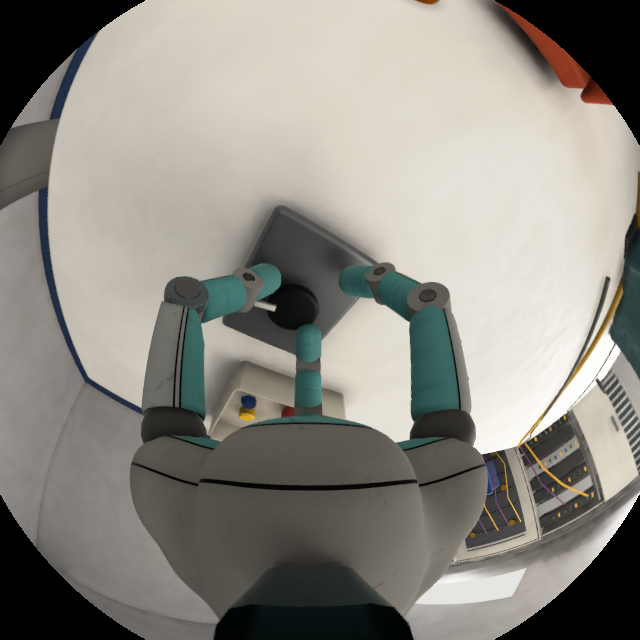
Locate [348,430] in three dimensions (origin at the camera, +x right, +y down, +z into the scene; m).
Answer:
(0.005, 0.018, 0.032)

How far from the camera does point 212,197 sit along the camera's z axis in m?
0.141

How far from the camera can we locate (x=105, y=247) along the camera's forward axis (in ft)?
0.488

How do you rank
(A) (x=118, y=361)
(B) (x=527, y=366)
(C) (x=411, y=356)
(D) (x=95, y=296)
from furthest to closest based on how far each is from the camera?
1. (B) (x=527, y=366)
2. (A) (x=118, y=361)
3. (D) (x=95, y=296)
4. (C) (x=411, y=356)

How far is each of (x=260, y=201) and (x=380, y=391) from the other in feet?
0.985

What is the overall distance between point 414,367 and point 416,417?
19mm

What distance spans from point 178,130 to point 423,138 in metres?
0.189

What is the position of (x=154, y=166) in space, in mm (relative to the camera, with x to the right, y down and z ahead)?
(-138, -128, 113)

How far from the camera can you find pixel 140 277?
17.8 cm

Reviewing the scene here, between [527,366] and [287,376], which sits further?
[527,366]

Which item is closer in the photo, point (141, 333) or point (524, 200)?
point (524, 200)

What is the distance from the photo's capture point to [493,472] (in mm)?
1759

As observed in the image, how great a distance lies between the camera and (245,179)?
0.135 meters

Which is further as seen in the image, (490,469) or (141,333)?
(490,469)

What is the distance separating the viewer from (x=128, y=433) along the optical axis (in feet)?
6.311

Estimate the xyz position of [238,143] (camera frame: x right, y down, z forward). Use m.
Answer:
(-0.059, -0.128, 0.116)

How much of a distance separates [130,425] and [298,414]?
3542mm

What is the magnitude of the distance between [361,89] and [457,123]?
0.266 ft

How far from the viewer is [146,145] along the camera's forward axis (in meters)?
0.099

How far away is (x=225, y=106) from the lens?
94mm

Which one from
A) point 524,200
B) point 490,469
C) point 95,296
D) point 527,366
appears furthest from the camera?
point 490,469

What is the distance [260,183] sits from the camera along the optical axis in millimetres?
138

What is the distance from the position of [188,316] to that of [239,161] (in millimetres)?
125
